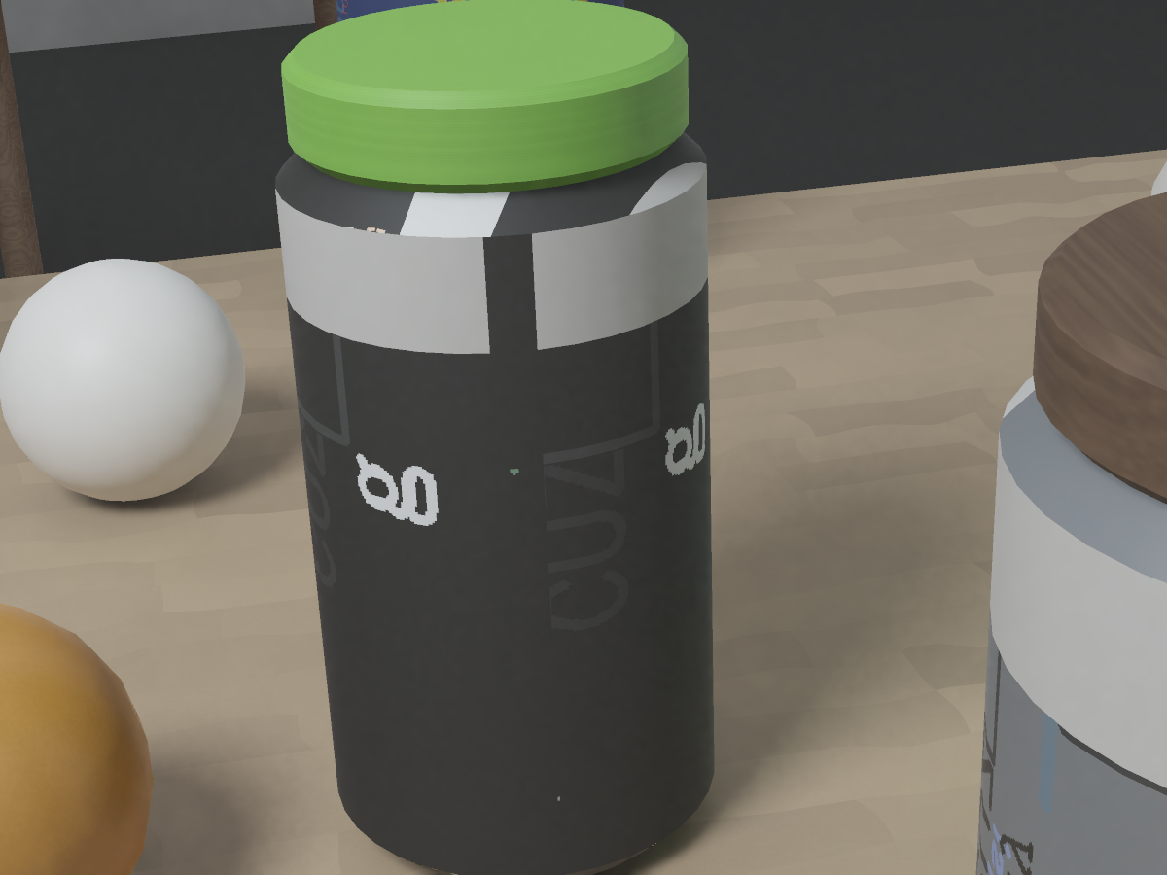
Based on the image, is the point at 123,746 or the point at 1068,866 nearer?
the point at 1068,866

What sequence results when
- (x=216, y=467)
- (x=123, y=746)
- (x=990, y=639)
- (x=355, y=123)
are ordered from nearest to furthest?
1. (x=990, y=639)
2. (x=355, y=123)
3. (x=123, y=746)
4. (x=216, y=467)

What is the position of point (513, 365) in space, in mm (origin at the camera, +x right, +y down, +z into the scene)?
(-10, -11, 299)

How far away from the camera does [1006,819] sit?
234 mm

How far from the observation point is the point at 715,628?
421 mm

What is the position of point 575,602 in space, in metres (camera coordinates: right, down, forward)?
(-0.001, 0.026, 0.318)

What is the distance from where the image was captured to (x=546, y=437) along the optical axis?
305 millimetres

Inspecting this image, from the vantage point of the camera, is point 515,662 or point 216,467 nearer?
point 515,662

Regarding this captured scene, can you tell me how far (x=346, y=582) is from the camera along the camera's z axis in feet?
1.075

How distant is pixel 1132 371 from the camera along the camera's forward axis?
199 mm

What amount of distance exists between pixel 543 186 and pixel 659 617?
76 millimetres

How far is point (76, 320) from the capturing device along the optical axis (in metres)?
0.456

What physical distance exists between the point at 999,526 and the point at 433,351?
0.101 m

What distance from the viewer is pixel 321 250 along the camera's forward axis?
30.3 cm

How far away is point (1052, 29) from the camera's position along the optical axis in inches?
135.54

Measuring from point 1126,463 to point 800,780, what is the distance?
0.586 ft

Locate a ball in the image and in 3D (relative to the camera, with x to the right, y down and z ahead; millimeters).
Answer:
(122, 379), at (-102, -13, 453)
